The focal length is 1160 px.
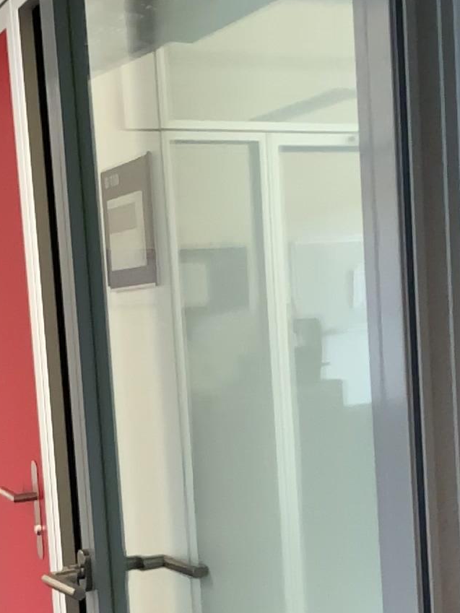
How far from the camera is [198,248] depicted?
1748 millimetres

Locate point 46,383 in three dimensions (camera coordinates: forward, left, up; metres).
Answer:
(1.83, 0.29, -0.12)

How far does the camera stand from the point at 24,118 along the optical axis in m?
1.86

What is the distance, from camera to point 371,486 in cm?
135

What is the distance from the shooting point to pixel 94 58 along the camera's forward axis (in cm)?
197

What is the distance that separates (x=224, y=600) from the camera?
1.74 m

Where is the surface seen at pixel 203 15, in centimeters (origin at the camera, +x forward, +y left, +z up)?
(169, 4, 41)

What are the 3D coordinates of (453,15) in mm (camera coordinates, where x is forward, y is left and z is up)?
(1090, -201, 262)

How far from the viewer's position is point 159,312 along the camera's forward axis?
189 centimetres

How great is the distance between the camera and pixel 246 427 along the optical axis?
1643 mm

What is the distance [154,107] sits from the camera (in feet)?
6.14

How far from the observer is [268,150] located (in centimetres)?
154
